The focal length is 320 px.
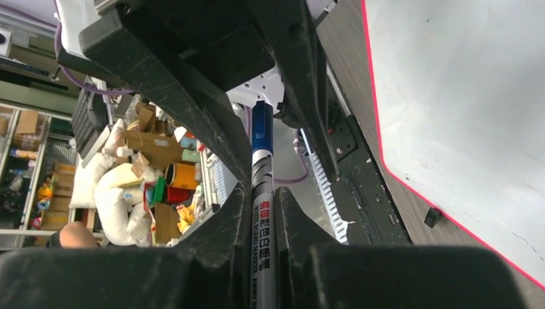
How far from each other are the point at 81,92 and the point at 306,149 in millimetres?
603

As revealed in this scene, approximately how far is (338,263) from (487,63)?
0.915ft

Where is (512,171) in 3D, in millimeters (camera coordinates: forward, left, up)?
(282, -213, -15)

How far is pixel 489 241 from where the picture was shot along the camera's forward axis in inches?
14.23

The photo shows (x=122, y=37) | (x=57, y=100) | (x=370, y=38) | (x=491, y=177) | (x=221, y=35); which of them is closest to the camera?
(x=122, y=37)

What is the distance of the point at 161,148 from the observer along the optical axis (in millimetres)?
3203

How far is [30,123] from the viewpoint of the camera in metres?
3.727

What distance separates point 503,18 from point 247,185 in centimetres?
21.7

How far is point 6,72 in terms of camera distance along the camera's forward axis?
3.760m

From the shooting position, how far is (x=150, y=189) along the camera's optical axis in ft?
10.240

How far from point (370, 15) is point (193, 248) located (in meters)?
0.333

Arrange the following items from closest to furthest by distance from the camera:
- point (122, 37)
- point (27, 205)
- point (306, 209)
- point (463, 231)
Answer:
point (122, 37) < point (463, 231) < point (306, 209) < point (27, 205)

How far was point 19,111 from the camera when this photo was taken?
3.704 meters

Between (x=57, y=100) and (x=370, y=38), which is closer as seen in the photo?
(x=370, y=38)

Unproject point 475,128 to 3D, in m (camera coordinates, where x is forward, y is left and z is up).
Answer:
(0.294, -0.188, 0.024)

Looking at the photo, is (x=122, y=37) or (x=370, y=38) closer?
(x=122, y=37)

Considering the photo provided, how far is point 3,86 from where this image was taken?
3.708 meters

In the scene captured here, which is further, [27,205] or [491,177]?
[27,205]

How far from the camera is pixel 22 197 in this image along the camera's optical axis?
3437 mm

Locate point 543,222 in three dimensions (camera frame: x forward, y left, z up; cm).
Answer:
(28.1, -24.0, -6.0)

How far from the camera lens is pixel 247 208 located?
111 millimetres

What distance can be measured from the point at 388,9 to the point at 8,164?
173.04 inches

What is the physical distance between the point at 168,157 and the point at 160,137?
0.250 metres
